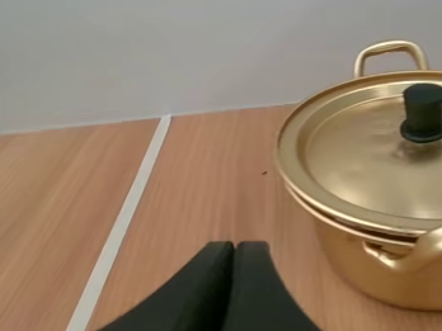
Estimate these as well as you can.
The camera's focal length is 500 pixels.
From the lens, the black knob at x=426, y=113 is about 24.7 cm away.
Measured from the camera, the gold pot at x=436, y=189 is 22.8 cm away.
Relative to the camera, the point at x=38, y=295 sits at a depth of 33.4 cm.
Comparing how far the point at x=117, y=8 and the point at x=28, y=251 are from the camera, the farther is the point at x=117, y=8.
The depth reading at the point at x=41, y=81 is 51.3 cm.
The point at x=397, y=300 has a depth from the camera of 25.3 cm.
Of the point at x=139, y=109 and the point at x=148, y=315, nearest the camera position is the point at x=148, y=315.
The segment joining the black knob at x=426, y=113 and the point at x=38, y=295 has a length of 26.2 cm.
